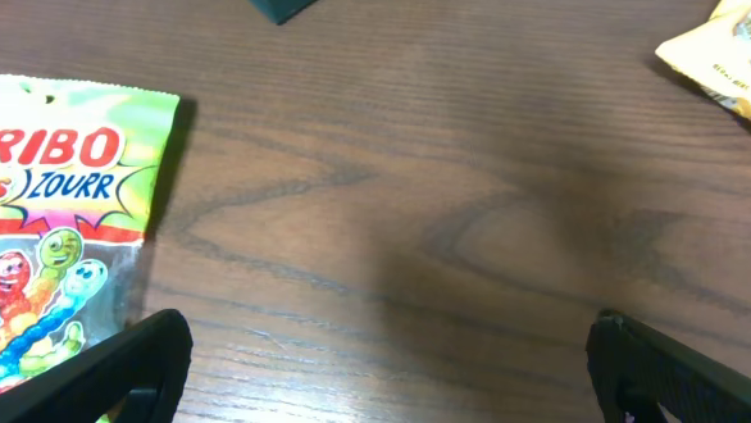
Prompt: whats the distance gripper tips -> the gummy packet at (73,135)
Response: 20.8 centimeters

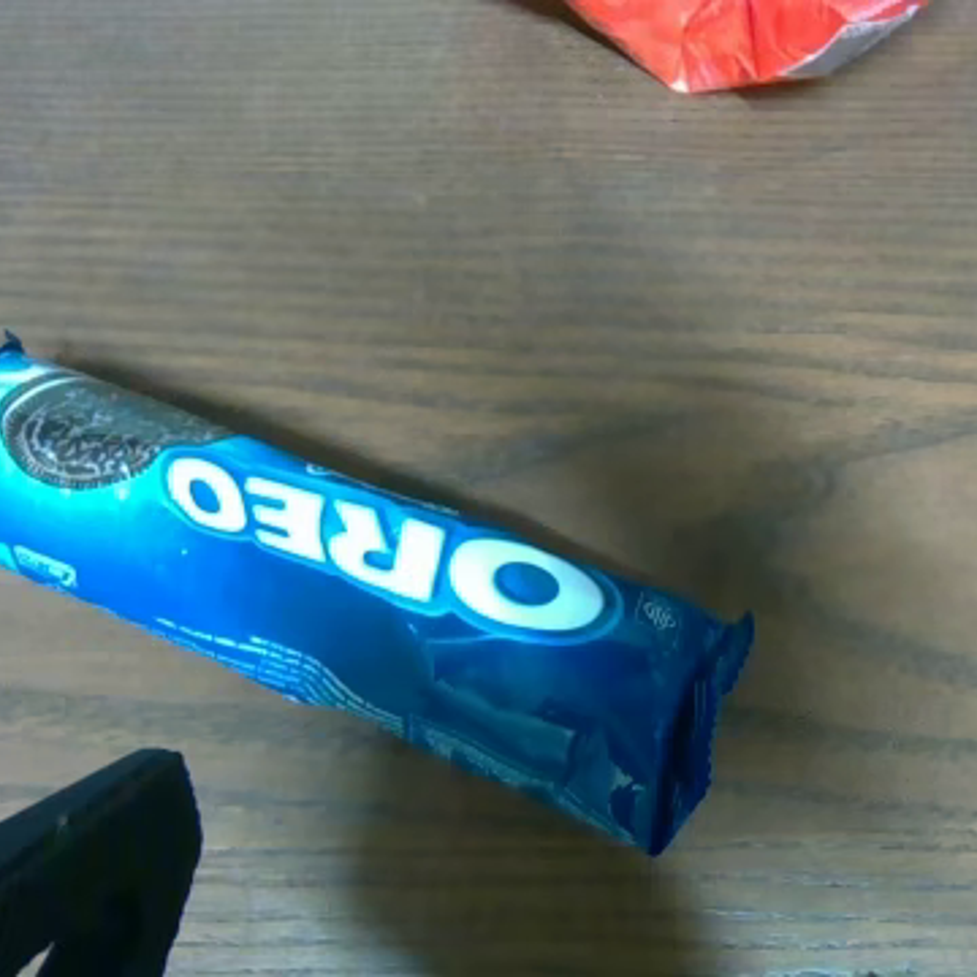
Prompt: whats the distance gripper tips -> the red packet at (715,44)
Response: 21.3 centimeters

